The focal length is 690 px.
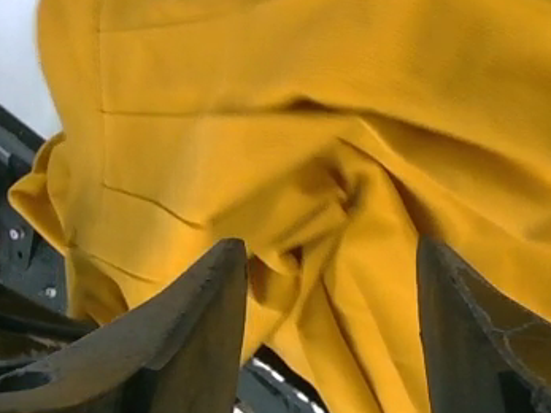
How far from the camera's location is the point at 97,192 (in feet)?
1.249

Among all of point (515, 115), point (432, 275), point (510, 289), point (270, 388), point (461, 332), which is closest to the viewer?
point (461, 332)

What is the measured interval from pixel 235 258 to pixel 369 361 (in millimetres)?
246

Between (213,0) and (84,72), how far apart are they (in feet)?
0.316

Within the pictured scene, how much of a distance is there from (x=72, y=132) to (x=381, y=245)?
0.620 ft

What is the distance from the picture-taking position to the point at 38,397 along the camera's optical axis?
2.68 inches

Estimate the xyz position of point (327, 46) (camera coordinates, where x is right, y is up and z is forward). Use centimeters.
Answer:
(2.0, 5.9, 25.2)

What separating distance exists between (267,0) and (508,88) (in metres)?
0.111

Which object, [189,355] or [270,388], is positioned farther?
[270,388]

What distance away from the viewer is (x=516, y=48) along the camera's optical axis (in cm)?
23.4

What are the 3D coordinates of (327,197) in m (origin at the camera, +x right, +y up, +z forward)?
(0.025, 0.004, 0.313)

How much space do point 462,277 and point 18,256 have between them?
51.6 centimetres

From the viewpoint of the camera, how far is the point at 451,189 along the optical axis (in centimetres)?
26.4

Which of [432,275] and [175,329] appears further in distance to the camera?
[432,275]

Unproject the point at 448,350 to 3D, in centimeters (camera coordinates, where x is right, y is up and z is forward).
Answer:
(2.5, -2.1, 9.8)

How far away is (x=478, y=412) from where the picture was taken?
7.7cm

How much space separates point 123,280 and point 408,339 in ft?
0.486

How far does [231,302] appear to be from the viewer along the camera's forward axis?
12.0cm

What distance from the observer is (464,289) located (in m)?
0.107

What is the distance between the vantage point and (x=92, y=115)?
1.243 ft

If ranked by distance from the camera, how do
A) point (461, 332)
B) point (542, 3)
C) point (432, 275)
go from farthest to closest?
point (542, 3), point (432, 275), point (461, 332)

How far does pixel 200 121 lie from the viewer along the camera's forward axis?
0.966 feet

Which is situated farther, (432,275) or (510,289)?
(510,289)
